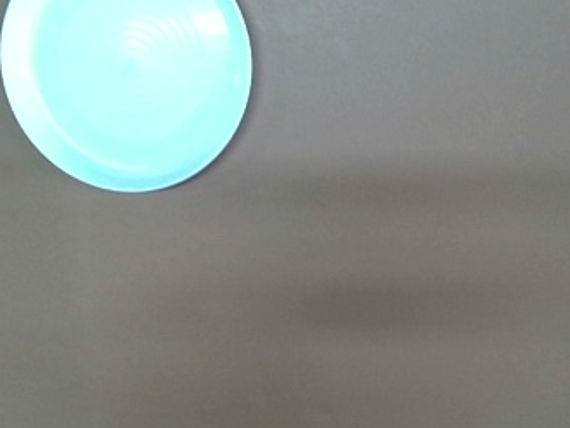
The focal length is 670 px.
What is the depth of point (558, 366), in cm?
52.1
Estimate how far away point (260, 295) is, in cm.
52.9
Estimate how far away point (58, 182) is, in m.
0.52
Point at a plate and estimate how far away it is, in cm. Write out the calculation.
Location: (123, 49)
Opposite edges: (0, 59), (250, 59)
Span in the image = 250 - 0 = 250 px
True span ≈ 18.5 cm
Depth = focal length · true span / span in the image = 670 · 18.5 / 250 = 49.6 cm
